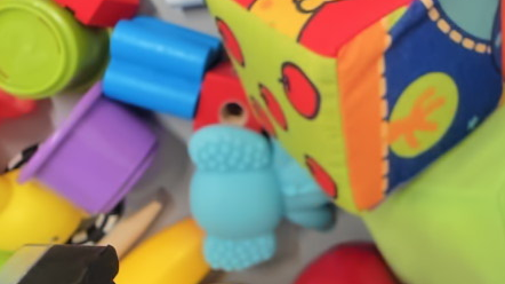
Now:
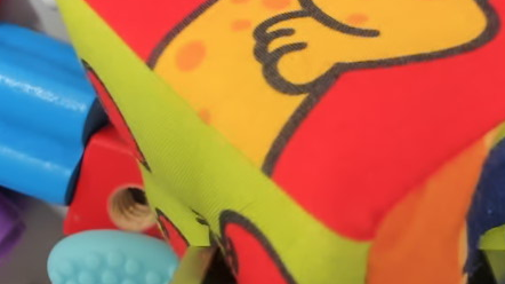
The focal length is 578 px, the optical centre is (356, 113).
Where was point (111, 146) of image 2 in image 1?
[218, 77]
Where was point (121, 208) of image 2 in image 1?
[225, 117]
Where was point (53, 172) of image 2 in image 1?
[185, 96]
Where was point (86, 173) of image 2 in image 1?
[203, 96]
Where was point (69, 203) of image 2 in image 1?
[194, 117]
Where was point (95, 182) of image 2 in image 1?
[209, 100]
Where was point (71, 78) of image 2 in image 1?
[189, 41]
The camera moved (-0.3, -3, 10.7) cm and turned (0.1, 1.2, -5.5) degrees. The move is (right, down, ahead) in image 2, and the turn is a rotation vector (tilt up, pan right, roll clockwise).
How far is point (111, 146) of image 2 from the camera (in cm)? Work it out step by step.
Same point in image 1: (218, 77)
Lens distortion: small
Corrected for the turn = (218, 77) rotated by (-0.1, -1.2, 5.5) degrees = (209, 64)
Shift in x = 209 - 111 = 98 px
Pixels from centre = 209 - 356 = -147 px
Depth = (focal length × move right - pixels from centre × move ahead) / shift = (578 × (-0.3) - (-147) × 10.7) / 98 = (-173.4 - (-1572.9)) / 98 = 1399.5 / 98 = 14.3 cm
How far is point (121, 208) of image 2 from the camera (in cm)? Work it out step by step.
Same point in image 1: (225, 117)
Lens distortion: small
Corrected for the turn = (225, 117) rotated by (-0.1, -1.2, 5.5) degrees = (212, 105)
Shift in y = 105 - 208 = -103 px
Pixels from centre = 105 - 113 = -8 px
Depth = (focal length × move down - pixels from centre × move ahead) / shift = (578 × (-3) - (-8) × 10.7) / (-103) = (-1734 - (-85.6)) / (-103) = -1648.4 / (-103) = 16.0 cm
